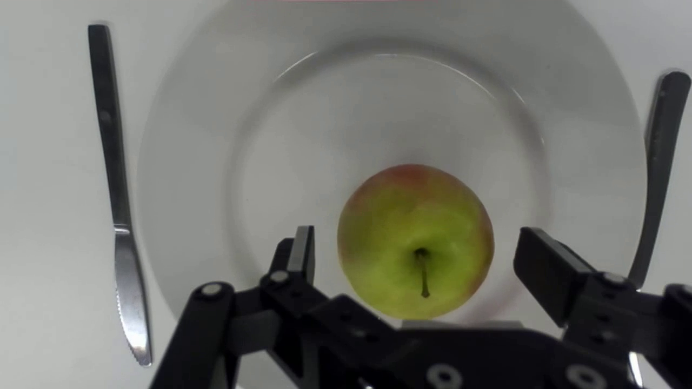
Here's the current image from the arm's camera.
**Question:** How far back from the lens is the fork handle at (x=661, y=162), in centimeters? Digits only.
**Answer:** 20.7

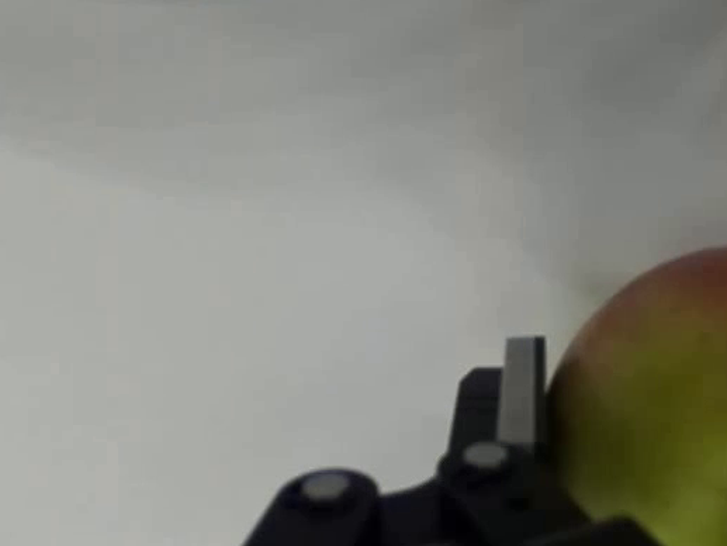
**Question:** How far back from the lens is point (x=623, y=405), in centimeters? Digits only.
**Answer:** 13.7

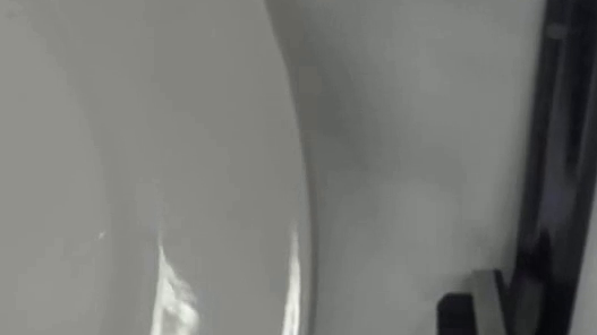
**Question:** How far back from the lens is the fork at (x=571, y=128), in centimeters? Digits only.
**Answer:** 14.5

